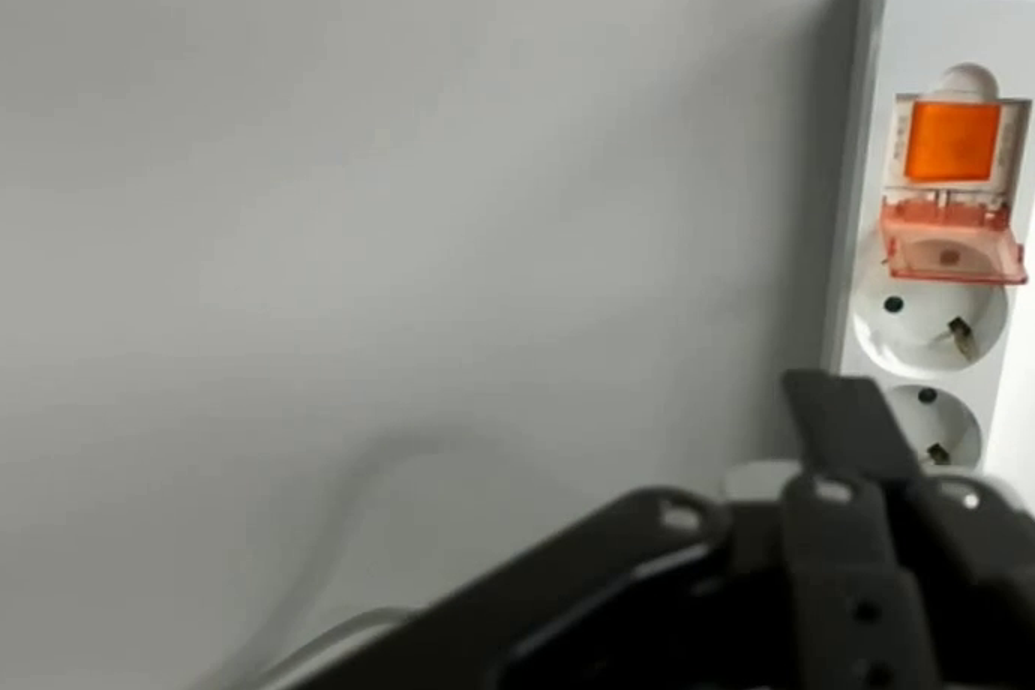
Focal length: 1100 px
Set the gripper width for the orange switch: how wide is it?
It's about 2 cm across.
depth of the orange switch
Around 27 cm.
